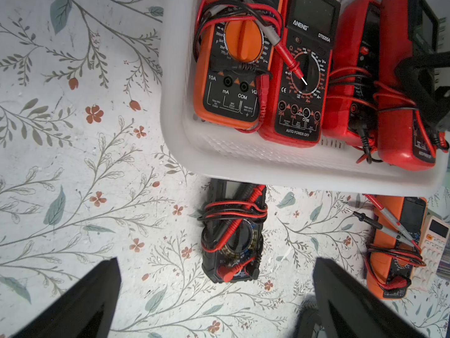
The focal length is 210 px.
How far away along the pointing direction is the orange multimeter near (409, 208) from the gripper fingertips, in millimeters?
207 millimeters ahead.

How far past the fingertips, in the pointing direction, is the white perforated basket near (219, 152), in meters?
About 0.074 meters.

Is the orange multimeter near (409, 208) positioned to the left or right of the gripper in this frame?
The answer is right.

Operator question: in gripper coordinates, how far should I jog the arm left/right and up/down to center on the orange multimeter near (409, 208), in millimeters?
It's 325 millimeters right and 145 millimeters down.

